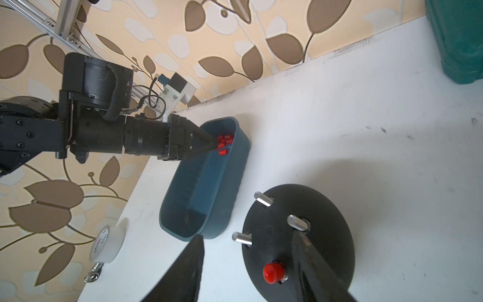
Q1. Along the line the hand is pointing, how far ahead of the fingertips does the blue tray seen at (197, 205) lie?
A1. Something like 24.1 centimetres.

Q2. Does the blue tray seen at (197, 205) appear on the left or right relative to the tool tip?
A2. Should be left.

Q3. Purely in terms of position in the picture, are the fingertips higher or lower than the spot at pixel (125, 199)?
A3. In the picture, the fingertips appear lower than the spot at pixel (125, 199).

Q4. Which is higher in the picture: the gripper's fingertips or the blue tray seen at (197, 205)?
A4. The blue tray seen at (197, 205) is higher in the picture.

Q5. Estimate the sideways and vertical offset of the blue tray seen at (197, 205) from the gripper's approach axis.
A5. It's 11.9 centimetres to the left and 20.9 centimetres down in the gripper's frame.

